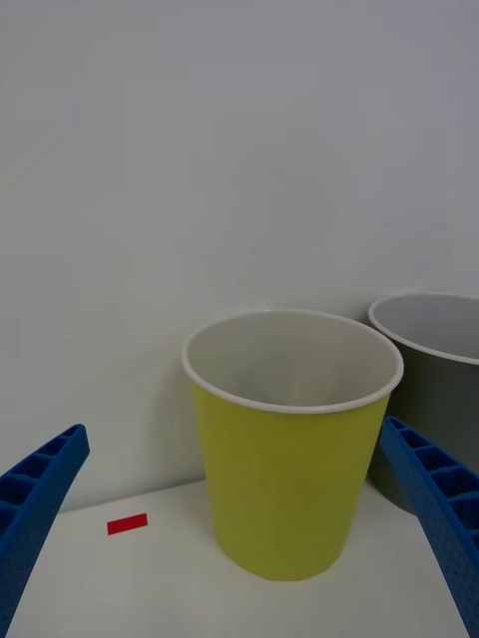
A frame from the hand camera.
**Which sits further from the lens, the point at (253, 80) or the point at (260, 379)?**
the point at (260, 379)

**Hey, which is nearer the camera, the point at (191, 587) or the point at (65, 110)?**
the point at (65, 110)

**Point to the green bin, then give the depth in cm.**
(289, 439), 30.2 cm

